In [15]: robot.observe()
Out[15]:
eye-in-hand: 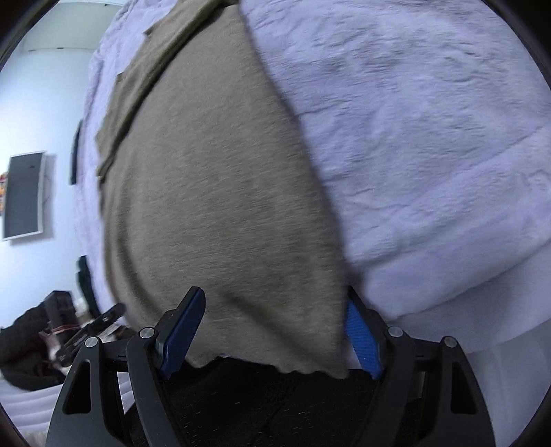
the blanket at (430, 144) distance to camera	2.3 inches
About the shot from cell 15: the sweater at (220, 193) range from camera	4.3 inches
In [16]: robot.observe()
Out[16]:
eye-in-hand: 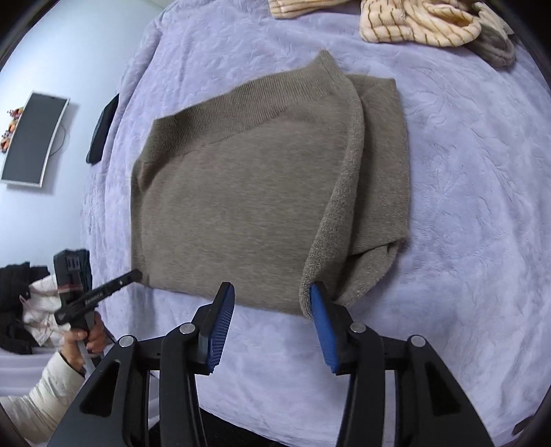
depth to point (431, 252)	5.4 inches
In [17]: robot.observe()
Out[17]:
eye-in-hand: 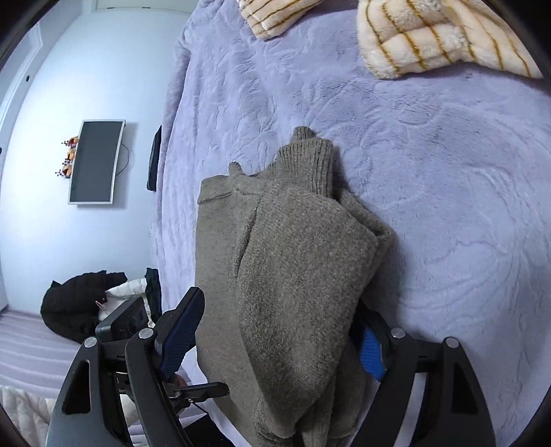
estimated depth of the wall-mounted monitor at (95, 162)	45.8 inches
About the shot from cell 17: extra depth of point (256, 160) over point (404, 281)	4.6 inches
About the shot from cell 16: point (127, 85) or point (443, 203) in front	Point (443, 203)
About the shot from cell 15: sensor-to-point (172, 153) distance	5.4 inches
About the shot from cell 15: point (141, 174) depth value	6.6 inches
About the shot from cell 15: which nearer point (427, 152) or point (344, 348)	Point (427, 152)
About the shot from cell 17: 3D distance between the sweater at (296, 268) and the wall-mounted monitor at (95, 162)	72.3 inches
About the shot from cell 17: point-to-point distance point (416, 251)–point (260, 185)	4.0 inches
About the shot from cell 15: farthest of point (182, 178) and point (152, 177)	Point (152, 177)
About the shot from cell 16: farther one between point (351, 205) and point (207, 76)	Point (207, 76)
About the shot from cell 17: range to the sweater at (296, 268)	3.9 inches
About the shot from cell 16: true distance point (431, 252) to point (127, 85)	37.9 inches
